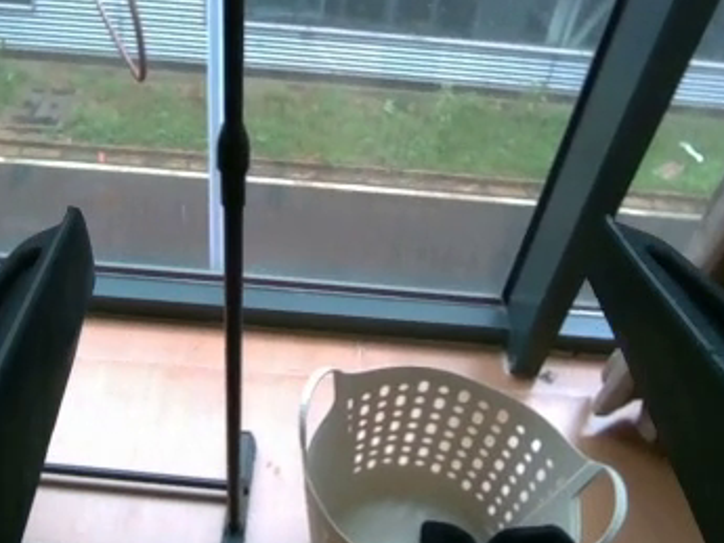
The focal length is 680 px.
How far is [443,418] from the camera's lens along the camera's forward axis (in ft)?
3.636

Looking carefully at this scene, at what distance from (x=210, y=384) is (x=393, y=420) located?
14.17 inches

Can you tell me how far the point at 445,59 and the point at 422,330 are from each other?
55.1cm

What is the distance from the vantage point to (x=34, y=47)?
106.7 cm

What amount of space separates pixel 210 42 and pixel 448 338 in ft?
2.500

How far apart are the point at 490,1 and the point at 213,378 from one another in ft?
2.683

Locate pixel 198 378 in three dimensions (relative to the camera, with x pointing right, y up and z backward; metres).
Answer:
(-0.310, -0.202, -1.257)

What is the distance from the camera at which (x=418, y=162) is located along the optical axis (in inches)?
52.69

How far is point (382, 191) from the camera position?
54.01 inches

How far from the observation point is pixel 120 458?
1.134 m

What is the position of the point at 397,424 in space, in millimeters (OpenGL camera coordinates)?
(56, -253, -1134)

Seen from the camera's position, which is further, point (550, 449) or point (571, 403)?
point (571, 403)

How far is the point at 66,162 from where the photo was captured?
1.241m

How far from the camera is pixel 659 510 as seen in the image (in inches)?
48.87

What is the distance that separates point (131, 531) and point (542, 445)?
2.146 feet

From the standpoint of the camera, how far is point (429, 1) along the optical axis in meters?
1.104

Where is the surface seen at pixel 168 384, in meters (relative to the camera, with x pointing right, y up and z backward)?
(-0.362, -0.212, -1.240)

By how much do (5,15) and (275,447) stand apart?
2.793ft

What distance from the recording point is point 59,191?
50.87 inches

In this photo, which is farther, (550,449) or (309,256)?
(309,256)
